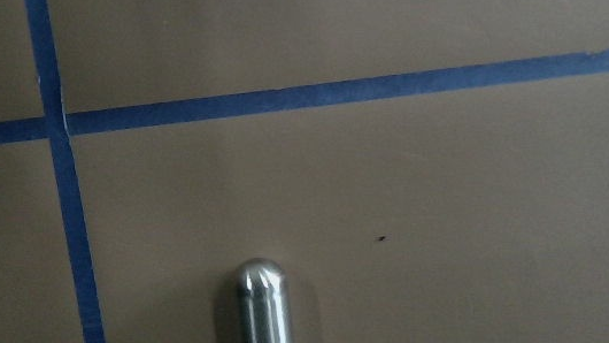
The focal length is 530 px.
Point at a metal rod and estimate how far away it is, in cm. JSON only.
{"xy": [263, 336], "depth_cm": 22.9}
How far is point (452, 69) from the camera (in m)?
0.23
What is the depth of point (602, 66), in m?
0.23
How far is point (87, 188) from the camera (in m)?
0.24
